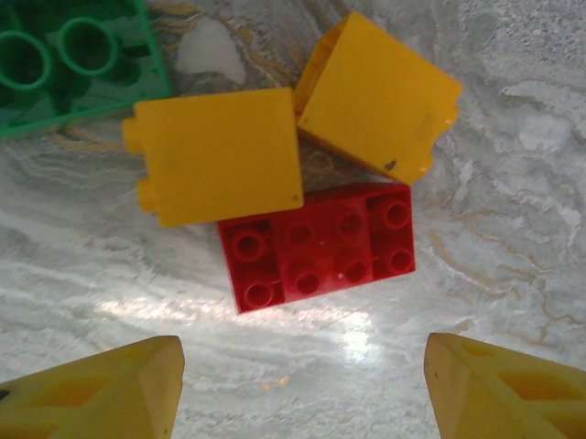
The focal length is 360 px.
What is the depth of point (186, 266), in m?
0.129
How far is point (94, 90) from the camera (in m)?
0.102
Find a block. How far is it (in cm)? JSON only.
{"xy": [373, 101], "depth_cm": 9.6}
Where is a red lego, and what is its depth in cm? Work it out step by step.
Location: (349, 238)
Edge pixels: (310, 193), (333, 290)
Apparent size = √((333 - 310)² + (290 - 193)²) = 100 px
True size ≈ 3.4 cm
Distance = focal length × true size / apparent size = 360 × 3.4 / 100 = 12.2 cm
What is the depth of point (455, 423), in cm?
7.6
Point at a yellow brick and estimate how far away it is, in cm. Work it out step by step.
Location: (221, 153)
Edge pixels: (147, 165), (298, 146)
Apparent size = √((298 - 147)² + (165 - 146)²) = 152 px
True size ≈ 3.8 cm
Distance = focal length × true size / apparent size = 360 × 3.8 / 152 = 9.0 cm
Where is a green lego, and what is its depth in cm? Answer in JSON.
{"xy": [80, 58], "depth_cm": 9.1}
